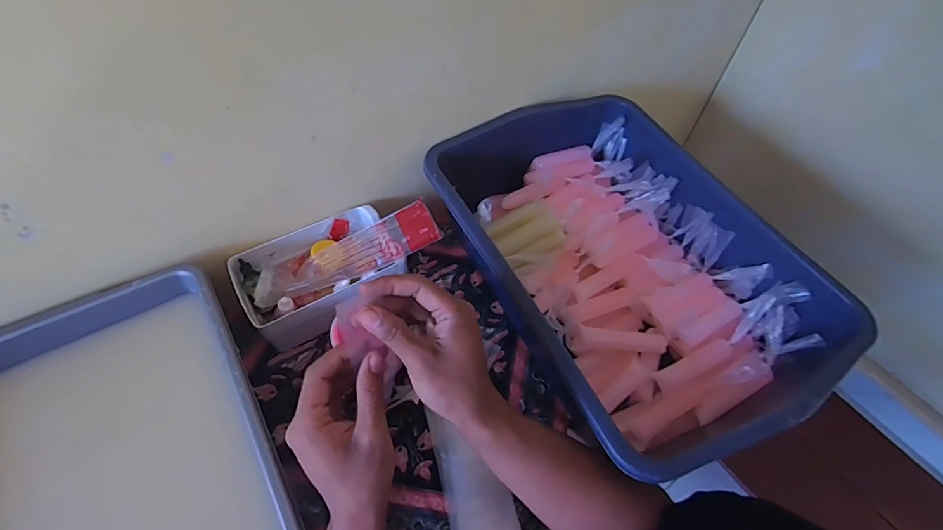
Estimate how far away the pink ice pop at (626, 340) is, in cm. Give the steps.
Edge pixels: (575, 336), (666, 348)
True size ≈ 11.9 cm
Size in the image = √((666 − 575)² + (348 − 336)²) = 92 px
Focal length ≈ 440 px
Depth = focal length × true size ÷ size in the image = 440 × 11.9 ÷ 92 = 56.9 cm
